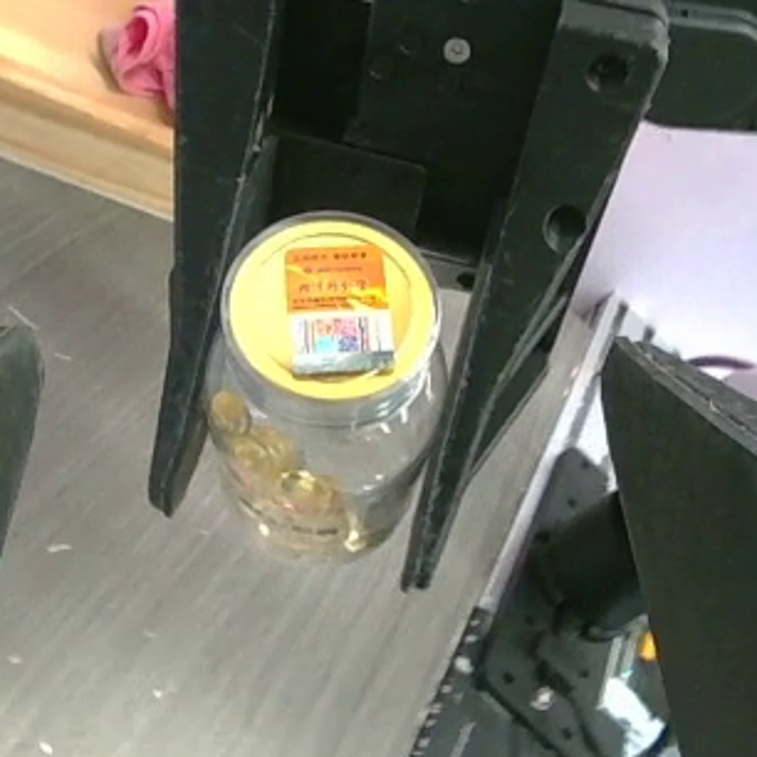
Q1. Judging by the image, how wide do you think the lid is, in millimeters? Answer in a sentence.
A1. To grasp the lid, the gripper must open about 38mm.

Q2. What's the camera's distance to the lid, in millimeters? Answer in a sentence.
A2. The distance between the lens and the lid is 179mm.

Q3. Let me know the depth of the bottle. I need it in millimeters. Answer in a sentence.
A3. The bottle is at a depth of 168mm.

